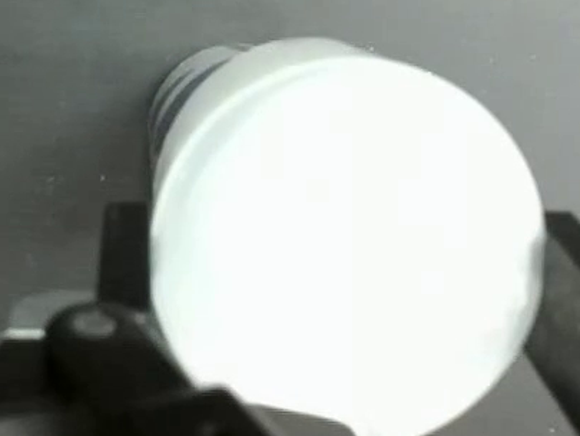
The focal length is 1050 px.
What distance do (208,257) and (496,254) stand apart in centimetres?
4.3

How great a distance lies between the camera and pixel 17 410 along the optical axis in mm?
113

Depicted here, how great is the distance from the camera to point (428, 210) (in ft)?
0.529

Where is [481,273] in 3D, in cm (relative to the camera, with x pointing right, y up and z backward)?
(2.8, -0.8, -16.4)

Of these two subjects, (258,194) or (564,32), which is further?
(564,32)

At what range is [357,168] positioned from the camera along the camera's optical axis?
0.521 feet

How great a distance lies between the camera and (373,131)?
15.9 cm

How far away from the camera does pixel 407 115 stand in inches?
6.26

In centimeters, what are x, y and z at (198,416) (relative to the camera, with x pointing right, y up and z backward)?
(-0.9, -1.8, -9.9)

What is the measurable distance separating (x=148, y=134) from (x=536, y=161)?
0.458ft

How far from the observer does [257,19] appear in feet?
1.205

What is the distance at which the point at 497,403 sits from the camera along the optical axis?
0.406m

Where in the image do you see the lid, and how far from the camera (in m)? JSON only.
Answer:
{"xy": [347, 233], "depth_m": 0.160}

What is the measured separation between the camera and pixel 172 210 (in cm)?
15.6

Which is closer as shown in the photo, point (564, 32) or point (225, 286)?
point (225, 286)

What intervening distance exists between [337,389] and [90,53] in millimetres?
228

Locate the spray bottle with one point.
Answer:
[179,99]
